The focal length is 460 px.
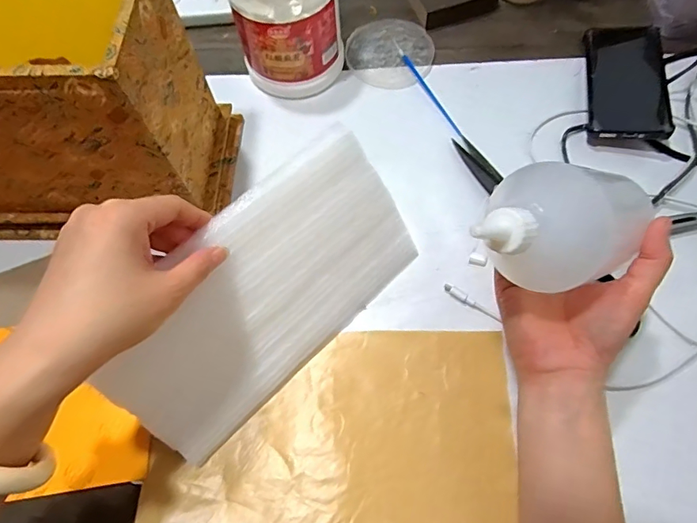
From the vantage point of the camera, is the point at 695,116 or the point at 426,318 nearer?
the point at 426,318

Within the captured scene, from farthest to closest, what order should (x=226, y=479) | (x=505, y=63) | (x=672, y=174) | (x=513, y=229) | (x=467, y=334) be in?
(x=505, y=63)
(x=672, y=174)
(x=467, y=334)
(x=226, y=479)
(x=513, y=229)

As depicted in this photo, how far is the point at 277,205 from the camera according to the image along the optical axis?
0.35 m

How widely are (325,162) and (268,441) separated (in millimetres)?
232

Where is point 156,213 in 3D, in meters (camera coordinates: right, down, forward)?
(-0.117, -0.029, 0.282)

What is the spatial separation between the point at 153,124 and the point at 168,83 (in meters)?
0.05

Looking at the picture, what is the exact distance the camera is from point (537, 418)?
300 mm

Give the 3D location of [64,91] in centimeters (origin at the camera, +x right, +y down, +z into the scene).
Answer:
(-18.4, -11.0, 30.1)

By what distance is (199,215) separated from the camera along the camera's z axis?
324 millimetres

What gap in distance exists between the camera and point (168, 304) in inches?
11.00

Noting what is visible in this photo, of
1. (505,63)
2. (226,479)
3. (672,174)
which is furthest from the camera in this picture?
(505,63)

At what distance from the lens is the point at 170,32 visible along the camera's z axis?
37.0cm

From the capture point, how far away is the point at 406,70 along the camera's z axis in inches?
21.27

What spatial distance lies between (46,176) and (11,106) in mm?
84

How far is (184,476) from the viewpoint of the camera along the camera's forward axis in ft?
1.22

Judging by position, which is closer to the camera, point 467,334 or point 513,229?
point 513,229

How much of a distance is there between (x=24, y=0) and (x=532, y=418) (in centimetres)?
50.5

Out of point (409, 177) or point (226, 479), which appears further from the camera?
point (409, 177)

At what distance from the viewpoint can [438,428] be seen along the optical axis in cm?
38.4

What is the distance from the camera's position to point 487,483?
36.3 centimetres

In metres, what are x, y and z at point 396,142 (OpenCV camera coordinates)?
(0.054, -0.132, 0.512)

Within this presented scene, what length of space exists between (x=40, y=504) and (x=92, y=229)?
264 mm

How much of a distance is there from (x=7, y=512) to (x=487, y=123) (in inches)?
22.29
